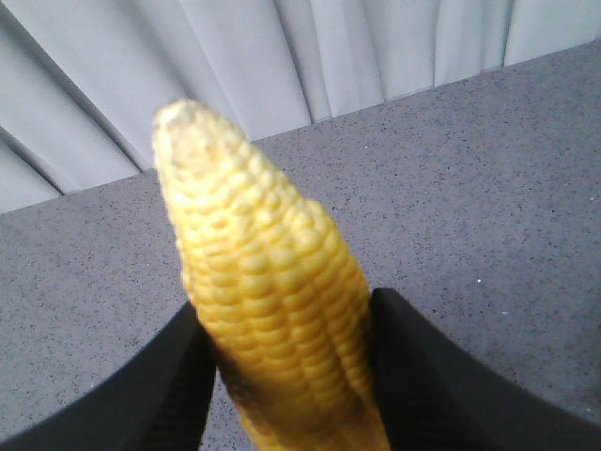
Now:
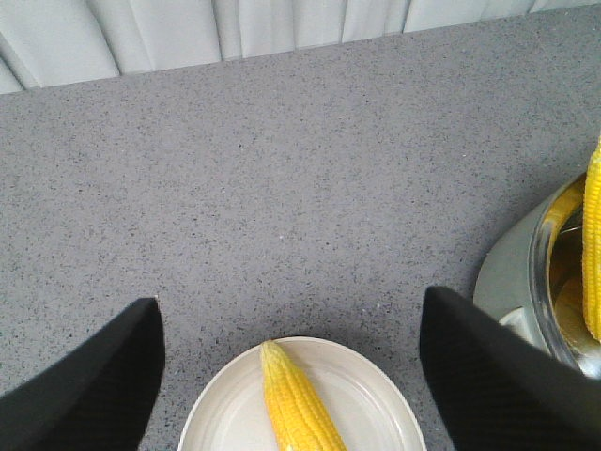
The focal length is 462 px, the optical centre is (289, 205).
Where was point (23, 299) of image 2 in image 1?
hidden
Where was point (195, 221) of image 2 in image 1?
hidden
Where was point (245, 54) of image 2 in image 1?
[334, 114]
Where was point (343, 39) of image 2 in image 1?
[436, 84]
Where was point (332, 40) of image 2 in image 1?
[425, 86]
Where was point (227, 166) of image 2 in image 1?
hidden
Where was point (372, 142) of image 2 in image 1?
[477, 192]
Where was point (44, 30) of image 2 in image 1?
[150, 121]
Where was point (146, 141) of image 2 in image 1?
hidden
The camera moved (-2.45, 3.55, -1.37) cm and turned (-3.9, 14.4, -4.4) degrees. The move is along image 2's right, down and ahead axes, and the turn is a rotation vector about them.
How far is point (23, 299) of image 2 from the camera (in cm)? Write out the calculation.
Same point in image 1: hidden, so can't triangulate
Depth ≈ 45.9 cm
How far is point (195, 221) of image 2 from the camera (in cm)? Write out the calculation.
Same point in image 1: hidden, so can't triangulate
Depth ≈ 49.6 cm
